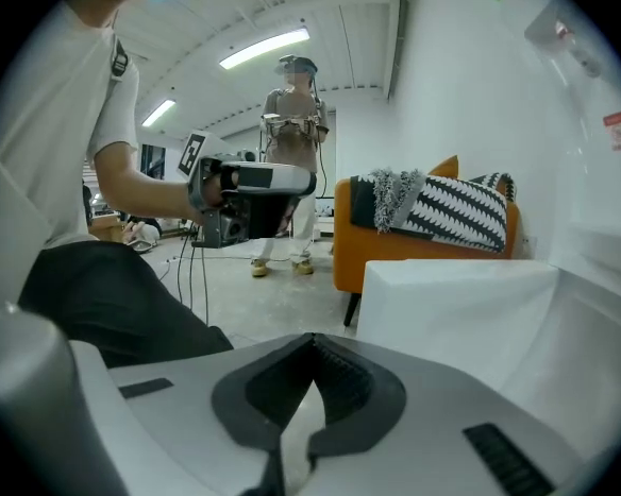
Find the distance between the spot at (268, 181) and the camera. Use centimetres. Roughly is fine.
15cm
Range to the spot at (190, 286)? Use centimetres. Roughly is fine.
89cm
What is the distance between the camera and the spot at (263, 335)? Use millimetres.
547mm
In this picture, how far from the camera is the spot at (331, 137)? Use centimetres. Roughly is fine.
273cm
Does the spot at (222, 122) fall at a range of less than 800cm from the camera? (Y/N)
Y
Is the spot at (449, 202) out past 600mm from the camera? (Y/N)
N
